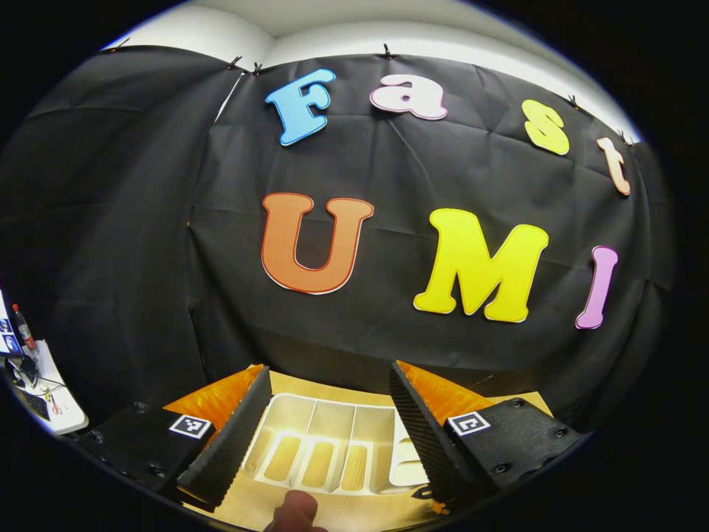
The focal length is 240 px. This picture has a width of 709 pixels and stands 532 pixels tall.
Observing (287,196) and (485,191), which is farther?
(287,196)

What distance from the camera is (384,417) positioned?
1.153 ft

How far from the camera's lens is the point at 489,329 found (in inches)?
20.36

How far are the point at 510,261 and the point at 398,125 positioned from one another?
1.580 ft

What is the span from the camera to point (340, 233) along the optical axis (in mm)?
572

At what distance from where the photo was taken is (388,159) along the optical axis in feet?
1.75

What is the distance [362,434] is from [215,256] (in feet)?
2.16

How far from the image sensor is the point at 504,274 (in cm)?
49.1

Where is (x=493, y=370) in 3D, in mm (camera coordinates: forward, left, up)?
(526, -411, -333)

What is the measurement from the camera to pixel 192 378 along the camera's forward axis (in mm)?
635

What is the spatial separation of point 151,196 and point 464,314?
0.94m

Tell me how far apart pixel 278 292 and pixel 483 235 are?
0.55 metres

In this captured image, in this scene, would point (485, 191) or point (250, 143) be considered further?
point (250, 143)

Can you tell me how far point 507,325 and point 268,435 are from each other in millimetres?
632

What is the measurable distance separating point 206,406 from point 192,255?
2.331 ft

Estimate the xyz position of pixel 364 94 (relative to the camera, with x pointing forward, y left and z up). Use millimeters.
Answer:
(523, -49, 582)

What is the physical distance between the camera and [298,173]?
58.7 centimetres

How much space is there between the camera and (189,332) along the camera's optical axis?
638 mm

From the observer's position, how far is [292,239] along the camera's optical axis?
1.942 feet

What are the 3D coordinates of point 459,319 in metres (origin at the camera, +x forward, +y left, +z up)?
(0.534, -0.264, -0.149)
